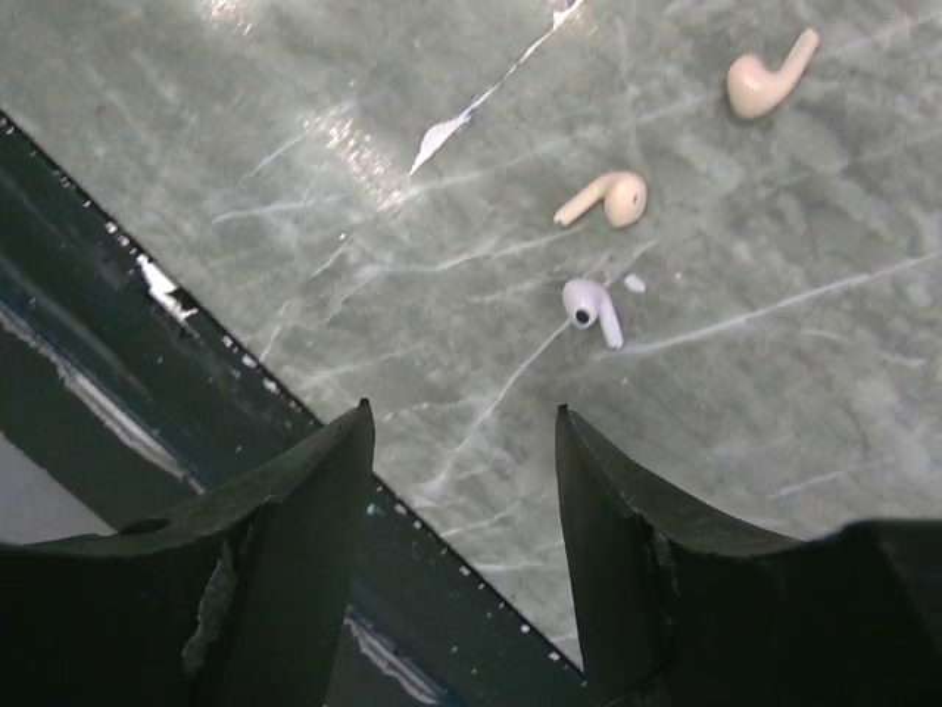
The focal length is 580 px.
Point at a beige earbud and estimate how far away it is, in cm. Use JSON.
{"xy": [757, 89], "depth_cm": 17.5}
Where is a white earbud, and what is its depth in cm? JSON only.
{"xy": [586, 302], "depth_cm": 20.4}
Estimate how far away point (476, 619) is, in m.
0.268
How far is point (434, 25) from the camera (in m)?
0.191
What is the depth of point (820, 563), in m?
0.036
